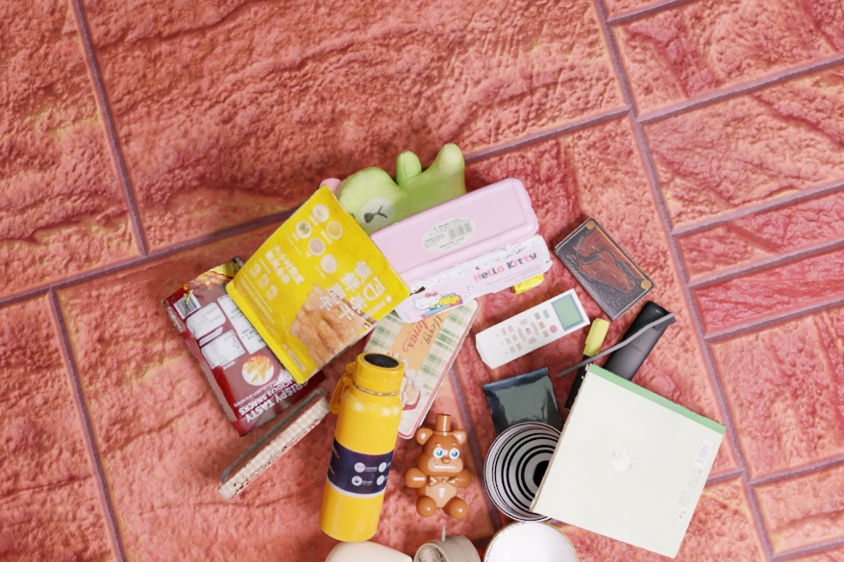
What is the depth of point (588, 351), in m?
1.12
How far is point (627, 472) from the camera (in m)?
1.05
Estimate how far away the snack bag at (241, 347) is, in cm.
115.6
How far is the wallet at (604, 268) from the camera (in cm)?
113.7
